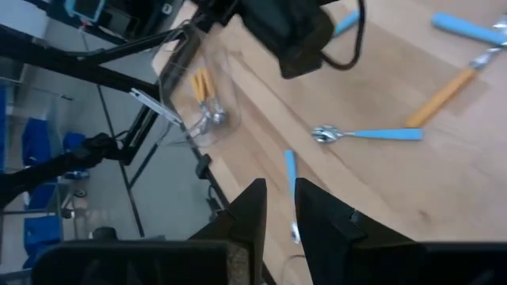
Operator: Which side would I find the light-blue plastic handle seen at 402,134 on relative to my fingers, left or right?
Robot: I'm going with right.
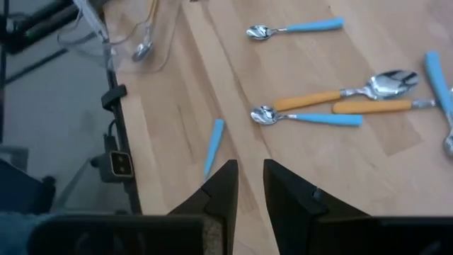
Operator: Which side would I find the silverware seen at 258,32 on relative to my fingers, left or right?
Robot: I'm going with right.
